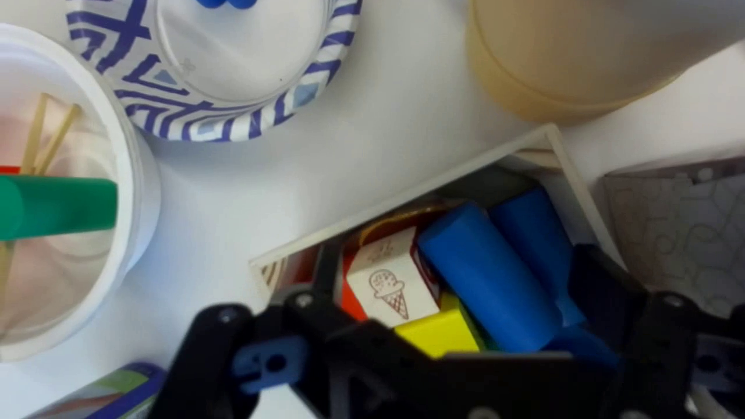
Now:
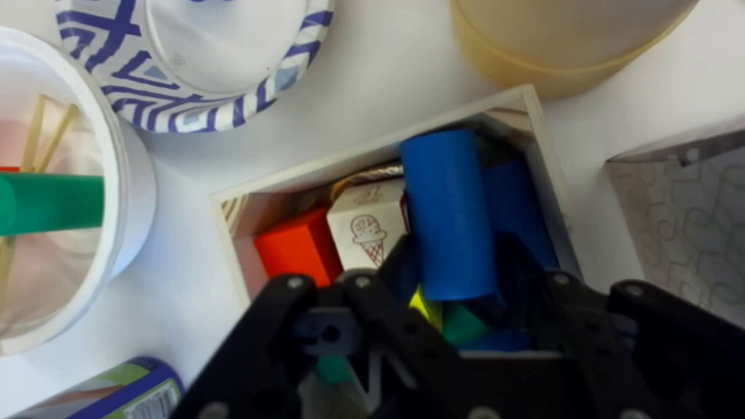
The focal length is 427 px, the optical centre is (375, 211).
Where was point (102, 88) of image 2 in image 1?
[115, 93]
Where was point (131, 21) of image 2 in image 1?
[141, 23]
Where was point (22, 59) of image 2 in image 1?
[31, 59]
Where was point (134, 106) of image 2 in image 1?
[146, 112]
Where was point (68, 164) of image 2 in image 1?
[68, 165]
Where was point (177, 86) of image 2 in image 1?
[186, 92]
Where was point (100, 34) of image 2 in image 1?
[110, 36]
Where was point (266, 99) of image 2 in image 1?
[284, 113]
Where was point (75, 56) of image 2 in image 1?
[86, 58]
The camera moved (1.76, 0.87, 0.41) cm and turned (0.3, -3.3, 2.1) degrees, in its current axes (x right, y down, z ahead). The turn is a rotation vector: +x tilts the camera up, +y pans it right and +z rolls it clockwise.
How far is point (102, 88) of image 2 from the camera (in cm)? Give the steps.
In image 1: (115, 93)
Lens distortion: small
Corrected for the turn = (115, 93) rotated by (-0.3, 3.3, -2.1) degrees = (144, 108)
Disparity in x = 144 - 102 = 42 px
Pixels from centre = 144 - 375 = -231 px
Depth = (focal length · move right - pixels from centre · move ahead) / disparity = (427 · 1.76 - (-231) · 0.41) / 42 = (751.52 - (-94.71)) / 42 = 846.23 / 42 = 20.1 cm
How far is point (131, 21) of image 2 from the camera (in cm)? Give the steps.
In image 1: (141, 23)
Lens distortion: small
Corrected for the turn = (141, 23) rotated by (-0.3, 3.3, -2.1) degrees = (166, 39)
Disparity in x = 166 - 131 = 35 px
Pixels from centre = 166 - 375 = -209 px
Depth = (focal length · move right - pixels from centre · move ahead) / disparity = (427 · 1.76 - (-209) · 0.41) / 35 = (751.52 - (-85.69)) / 35 = 837.21 / 35 = 23.9 cm
